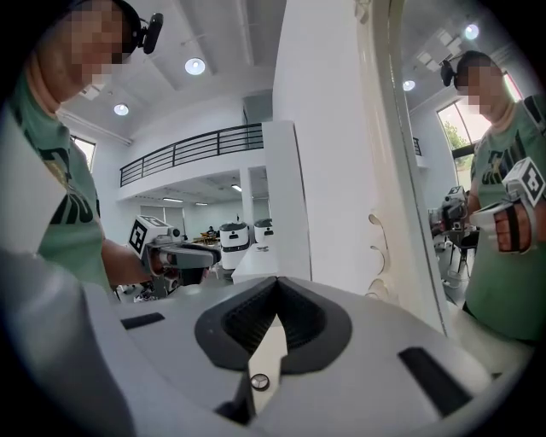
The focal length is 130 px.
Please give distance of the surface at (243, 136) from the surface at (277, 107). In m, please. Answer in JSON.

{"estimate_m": 1.69}

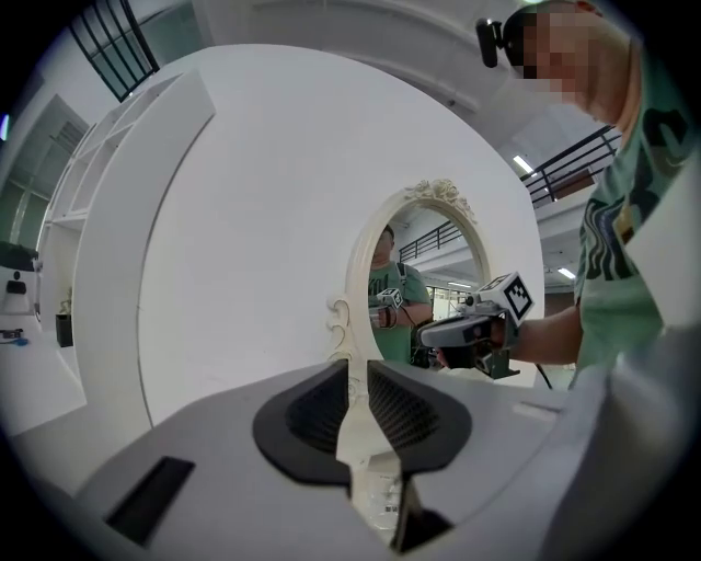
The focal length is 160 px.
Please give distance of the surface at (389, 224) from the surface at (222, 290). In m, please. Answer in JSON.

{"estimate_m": 0.50}

